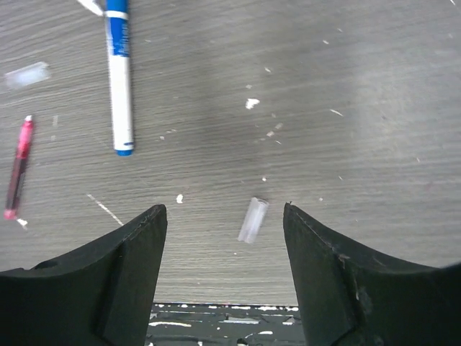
tcp to the red pen located at 18,174 along the approach axis, how far
Use centimetres. Answer in JSON. -> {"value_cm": 10}
Does the red pen located at 18,174 lie left or right of the jaws? Answer in JSON. -> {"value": "left"}
If the hand keeps moving straight where it points, how far until the fingertips are level with the blue pen located at 122,83, in centimetres? Answer in JSON. -> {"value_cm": 12}
left/right distance from the fingertips to the blue pen located at 122,83
Use centimetres. Answer in JSON. Positive means right. -> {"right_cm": -8}
